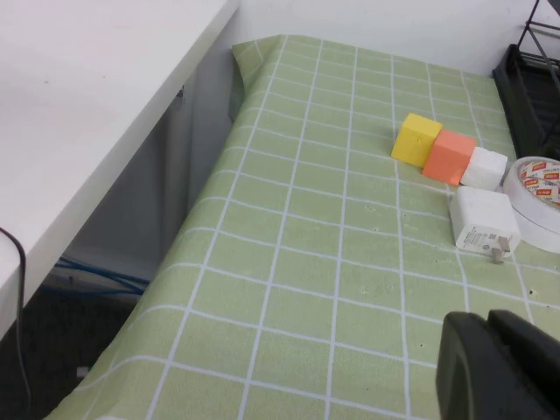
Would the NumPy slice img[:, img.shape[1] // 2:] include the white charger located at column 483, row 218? yes
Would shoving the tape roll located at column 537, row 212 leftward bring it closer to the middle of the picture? yes
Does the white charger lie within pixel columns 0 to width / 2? no
